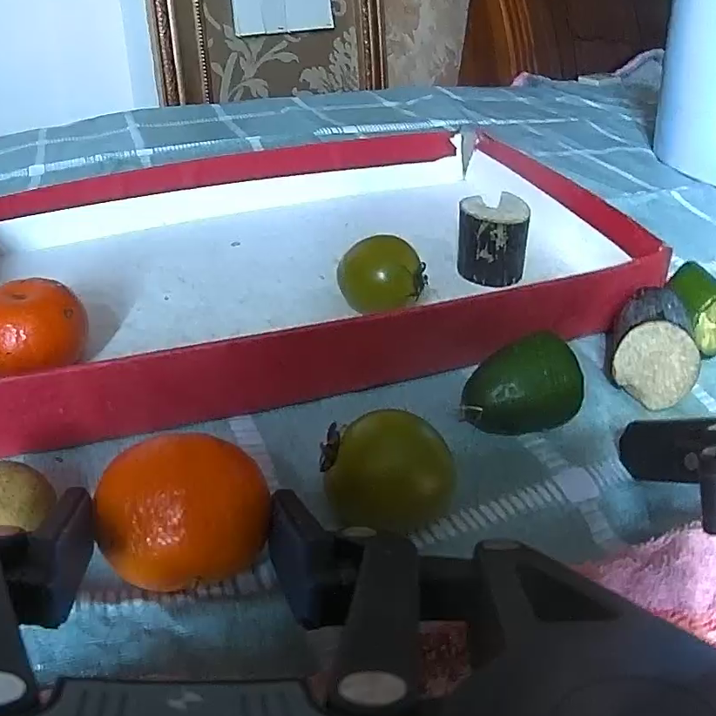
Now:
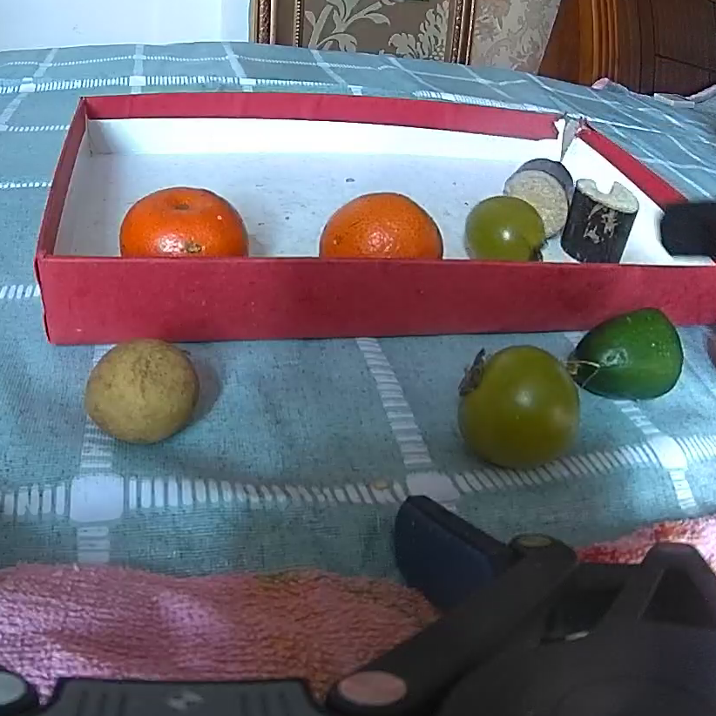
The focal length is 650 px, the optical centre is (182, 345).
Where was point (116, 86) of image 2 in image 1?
[15, 179]
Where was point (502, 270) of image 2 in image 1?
[368, 323]
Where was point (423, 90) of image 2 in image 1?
[324, 127]
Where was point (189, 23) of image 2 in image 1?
[100, 95]
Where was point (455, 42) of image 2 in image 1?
[367, 66]
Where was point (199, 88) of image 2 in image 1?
[91, 170]
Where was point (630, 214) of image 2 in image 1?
[521, 224]
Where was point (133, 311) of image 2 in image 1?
out of view
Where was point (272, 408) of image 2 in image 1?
hidden
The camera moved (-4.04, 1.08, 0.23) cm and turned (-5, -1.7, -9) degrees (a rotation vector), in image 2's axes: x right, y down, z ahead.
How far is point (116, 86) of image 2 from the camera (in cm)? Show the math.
Match in image 1: (15, 179)
Lens distortion: too large to triangulate
Depth by eye: about 48.7 cm
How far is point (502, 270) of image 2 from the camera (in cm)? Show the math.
Match in image 1: (368, 323)
Lens distortion: too large to triangulate
Depth by eye: about 20.0 cm
